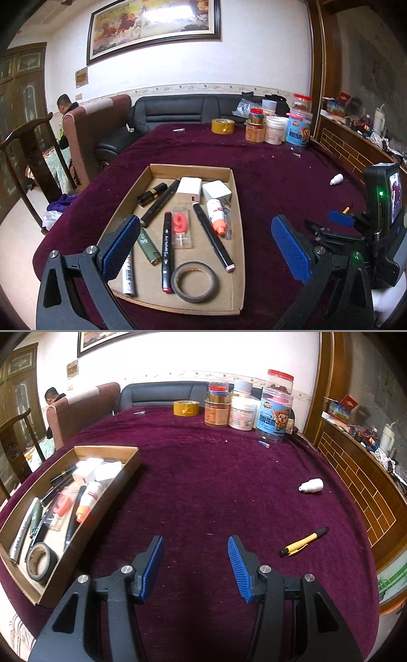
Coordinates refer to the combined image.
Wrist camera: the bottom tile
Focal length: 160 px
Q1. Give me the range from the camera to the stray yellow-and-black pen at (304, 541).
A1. 6.7 inches.

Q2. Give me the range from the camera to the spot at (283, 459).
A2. 13.3 inches.

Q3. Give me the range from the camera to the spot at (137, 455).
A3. 10.2 inches.

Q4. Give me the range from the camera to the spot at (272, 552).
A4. 6.7 inches.

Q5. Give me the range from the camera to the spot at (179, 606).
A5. 5.0 inches.

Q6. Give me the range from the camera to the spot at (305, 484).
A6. 9.9 inches.

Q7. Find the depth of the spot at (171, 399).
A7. 50.3 inches.

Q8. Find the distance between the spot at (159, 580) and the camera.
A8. 5.7 inches.

